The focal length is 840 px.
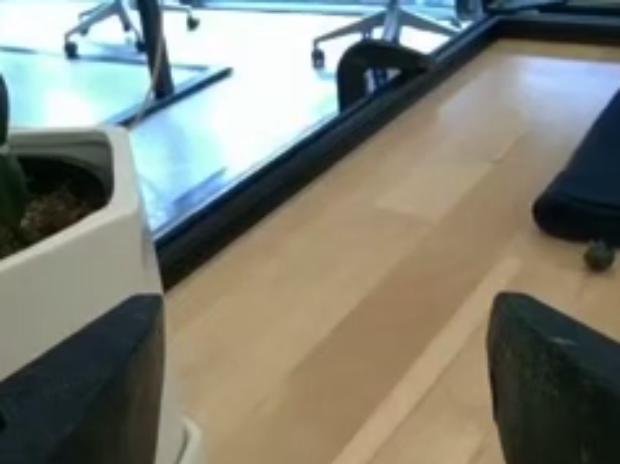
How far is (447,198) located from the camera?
525 millimetres

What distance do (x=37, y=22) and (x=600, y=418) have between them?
4137 mm

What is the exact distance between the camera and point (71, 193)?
0.947 feet

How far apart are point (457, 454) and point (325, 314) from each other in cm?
11.3

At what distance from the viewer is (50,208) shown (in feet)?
0.900

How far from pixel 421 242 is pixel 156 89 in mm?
2556

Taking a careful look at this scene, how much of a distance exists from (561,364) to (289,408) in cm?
29.2

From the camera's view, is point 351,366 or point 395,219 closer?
point 351,366

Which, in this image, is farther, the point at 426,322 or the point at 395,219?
the point at 395,219

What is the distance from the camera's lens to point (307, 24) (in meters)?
3.566

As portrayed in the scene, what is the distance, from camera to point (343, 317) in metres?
0.426

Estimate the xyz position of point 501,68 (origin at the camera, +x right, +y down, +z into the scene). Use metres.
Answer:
(0.161, -0.139, 0.718)

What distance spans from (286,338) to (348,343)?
0.031 meters

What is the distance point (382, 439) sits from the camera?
0.349 metres

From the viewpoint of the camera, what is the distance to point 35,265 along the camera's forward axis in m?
0.229

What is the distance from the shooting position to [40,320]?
23.7 centimetres

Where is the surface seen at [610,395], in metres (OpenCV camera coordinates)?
(0.027, 0.015, 0.078)

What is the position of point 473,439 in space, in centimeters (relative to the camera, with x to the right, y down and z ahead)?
(6.5, 8.3, 34.5)

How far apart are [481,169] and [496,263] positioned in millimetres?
115

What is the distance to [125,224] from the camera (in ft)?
0.823
